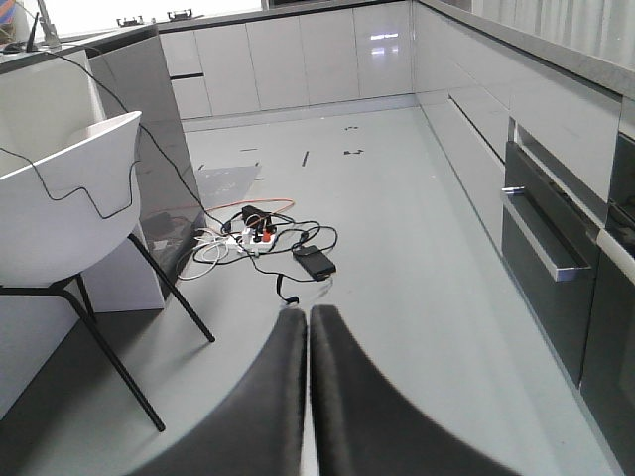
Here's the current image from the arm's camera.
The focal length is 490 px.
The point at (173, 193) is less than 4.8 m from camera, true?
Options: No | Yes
Yes

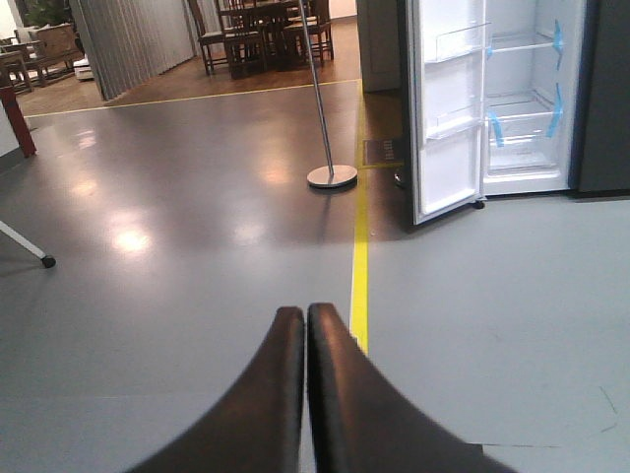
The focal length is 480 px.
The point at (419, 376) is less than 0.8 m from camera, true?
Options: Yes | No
No

